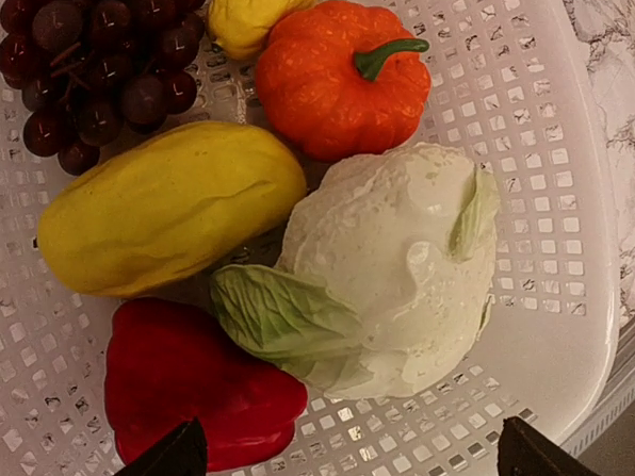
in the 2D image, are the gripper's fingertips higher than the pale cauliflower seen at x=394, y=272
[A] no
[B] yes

A

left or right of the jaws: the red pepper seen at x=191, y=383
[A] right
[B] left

B

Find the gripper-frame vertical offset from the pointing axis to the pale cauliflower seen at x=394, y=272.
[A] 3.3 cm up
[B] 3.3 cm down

A

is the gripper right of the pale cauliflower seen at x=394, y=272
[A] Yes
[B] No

B

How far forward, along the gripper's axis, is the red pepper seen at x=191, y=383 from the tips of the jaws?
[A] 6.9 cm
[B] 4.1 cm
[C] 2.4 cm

C

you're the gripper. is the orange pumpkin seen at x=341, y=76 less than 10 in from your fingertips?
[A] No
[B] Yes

B

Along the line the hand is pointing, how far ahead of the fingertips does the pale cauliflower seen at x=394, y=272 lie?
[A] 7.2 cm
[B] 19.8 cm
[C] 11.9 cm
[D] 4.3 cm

D

